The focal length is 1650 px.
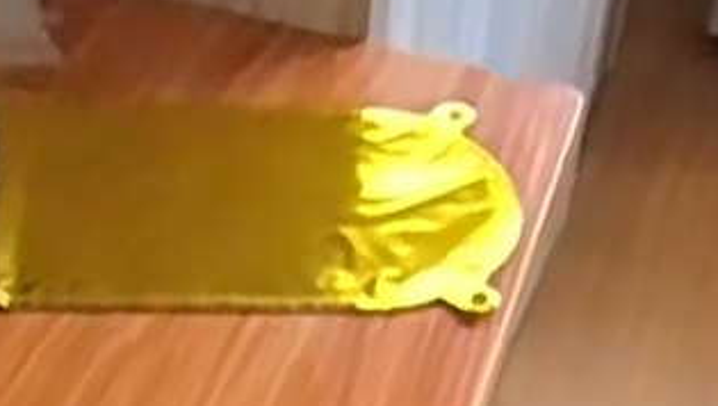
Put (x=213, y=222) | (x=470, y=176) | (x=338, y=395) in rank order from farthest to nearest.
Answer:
(x=213, y=222) > (x=470, y=176) > (x=338, y=395)

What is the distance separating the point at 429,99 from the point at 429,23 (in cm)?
33.2

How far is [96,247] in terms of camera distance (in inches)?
27.12

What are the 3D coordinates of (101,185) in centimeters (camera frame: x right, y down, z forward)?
(-10.7, -0.7, 68.1)

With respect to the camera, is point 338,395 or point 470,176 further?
point 470,176

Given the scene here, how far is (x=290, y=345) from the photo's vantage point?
0.545 metres

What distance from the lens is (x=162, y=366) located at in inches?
20.78

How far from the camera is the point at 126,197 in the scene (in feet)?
2.238

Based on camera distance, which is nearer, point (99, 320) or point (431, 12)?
point (99, 320)

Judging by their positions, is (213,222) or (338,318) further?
(213,222)

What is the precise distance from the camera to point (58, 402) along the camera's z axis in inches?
19.91

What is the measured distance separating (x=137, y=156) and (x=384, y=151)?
10.3cm

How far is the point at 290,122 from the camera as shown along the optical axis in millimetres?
665

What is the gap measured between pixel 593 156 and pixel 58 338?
1397mm

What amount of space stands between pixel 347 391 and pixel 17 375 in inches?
4.13

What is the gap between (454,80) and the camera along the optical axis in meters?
0.665

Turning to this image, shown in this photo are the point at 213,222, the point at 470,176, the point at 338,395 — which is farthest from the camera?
the point at 213,222

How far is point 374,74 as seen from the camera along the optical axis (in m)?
0.671

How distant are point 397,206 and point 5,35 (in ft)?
0.667

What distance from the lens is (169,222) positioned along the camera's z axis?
687mm

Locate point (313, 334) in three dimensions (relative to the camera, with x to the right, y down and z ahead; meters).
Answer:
(-0.015, 0.044, 0.551)

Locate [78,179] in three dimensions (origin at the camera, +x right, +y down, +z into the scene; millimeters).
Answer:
(-116, -10, 680)

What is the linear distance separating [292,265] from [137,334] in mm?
159
